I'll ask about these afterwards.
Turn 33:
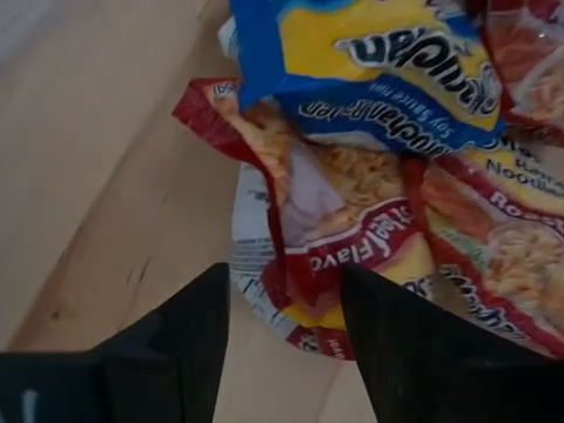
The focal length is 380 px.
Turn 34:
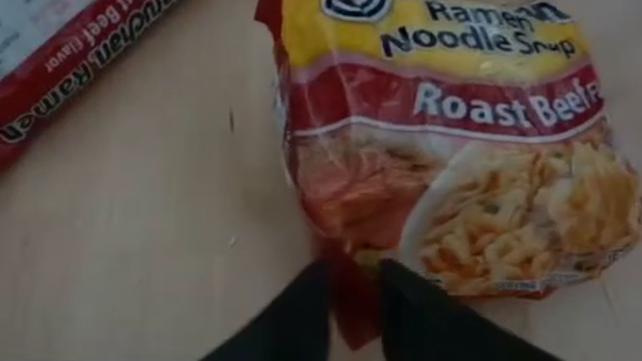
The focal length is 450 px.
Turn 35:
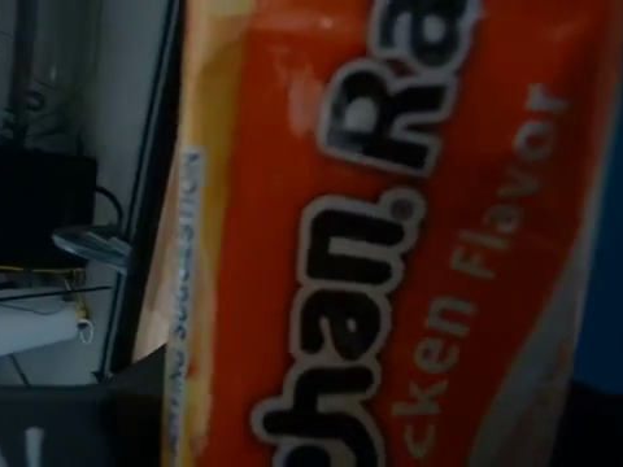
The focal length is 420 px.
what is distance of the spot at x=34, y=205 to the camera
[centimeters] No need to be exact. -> The depth is 177 centimetres.
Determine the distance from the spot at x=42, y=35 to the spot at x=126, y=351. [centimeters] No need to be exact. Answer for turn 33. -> Looks like 14 centimetres.
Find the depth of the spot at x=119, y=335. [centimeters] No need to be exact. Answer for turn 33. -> 6 centimetres.
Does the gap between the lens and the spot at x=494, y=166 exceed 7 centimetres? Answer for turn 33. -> yes
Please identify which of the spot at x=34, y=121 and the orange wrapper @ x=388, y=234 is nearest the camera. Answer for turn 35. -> The orange wrapper @ x=388, y=234 is closer to the camera.
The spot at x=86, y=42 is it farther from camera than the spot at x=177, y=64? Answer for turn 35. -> yes
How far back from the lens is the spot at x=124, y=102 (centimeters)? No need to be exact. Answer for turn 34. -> About 17 centimetres from the camera.
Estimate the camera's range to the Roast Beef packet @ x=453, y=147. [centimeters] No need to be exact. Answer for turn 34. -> The Roast Beef packet @ x=453, y=147 sits about 11 centimetres away.
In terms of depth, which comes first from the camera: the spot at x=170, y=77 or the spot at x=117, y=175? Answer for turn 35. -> The spot at x=170, y=77 sits closer.
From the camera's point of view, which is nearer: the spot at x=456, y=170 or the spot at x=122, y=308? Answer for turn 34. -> Closer: the spot at x=456, y=170
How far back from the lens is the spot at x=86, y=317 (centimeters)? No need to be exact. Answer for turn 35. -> About 206 centimetres from the camera.
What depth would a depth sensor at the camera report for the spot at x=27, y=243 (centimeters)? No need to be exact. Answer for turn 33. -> I'd say 14 centimetres.
